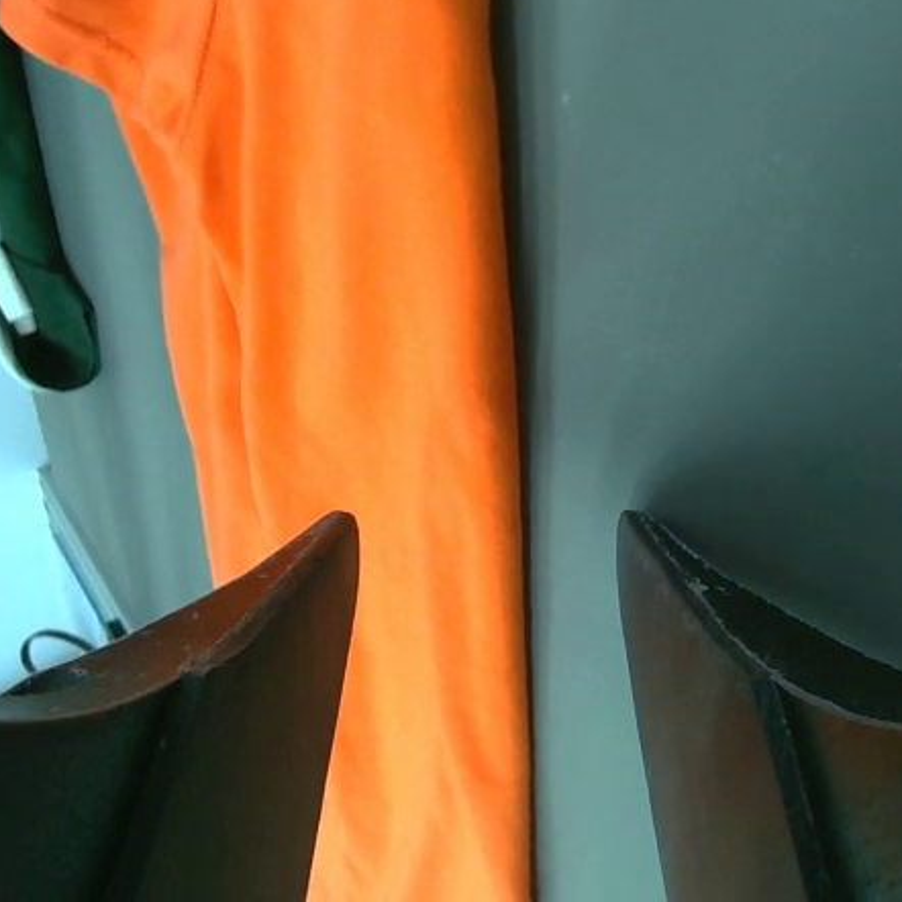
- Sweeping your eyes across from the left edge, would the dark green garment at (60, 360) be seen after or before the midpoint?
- Before
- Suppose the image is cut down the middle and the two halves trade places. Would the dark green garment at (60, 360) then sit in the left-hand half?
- No
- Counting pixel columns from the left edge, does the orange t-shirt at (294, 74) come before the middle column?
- Yes
